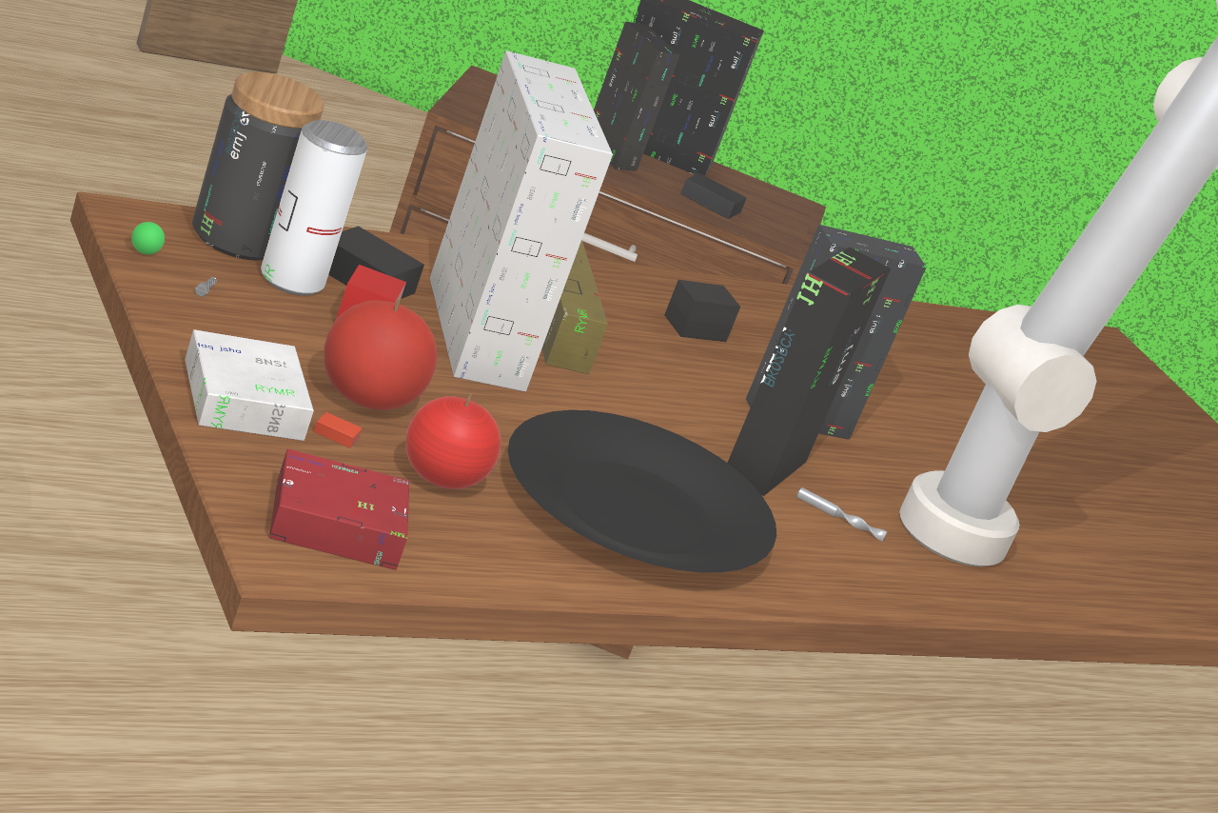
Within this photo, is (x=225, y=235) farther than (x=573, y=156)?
Yes

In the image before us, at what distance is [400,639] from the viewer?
3033 millimetres

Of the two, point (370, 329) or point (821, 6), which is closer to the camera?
point (370, 329)

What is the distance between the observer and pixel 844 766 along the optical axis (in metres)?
3.126

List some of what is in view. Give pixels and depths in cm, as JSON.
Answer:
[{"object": "block", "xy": [338, 429], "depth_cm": 161.2}, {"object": "jar", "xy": [252, 162], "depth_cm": 177.2}]

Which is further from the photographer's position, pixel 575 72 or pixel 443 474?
pixel 575 72

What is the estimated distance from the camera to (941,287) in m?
4.678

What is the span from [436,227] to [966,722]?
1084 millimetres

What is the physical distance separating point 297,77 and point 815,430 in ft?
10.008

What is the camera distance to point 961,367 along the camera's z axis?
6.971 feet

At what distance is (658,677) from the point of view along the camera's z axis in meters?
3.165

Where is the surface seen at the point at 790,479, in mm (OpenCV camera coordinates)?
(146, 59, 1805)

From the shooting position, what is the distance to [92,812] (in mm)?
2537

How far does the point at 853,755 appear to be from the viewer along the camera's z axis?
3158mm

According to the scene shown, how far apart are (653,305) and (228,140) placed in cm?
43.2

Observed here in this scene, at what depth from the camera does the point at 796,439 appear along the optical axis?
1.766 metres

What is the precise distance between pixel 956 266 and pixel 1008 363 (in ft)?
9.773

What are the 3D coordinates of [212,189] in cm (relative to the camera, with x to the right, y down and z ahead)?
(-31.7, -17.3, 179.6)
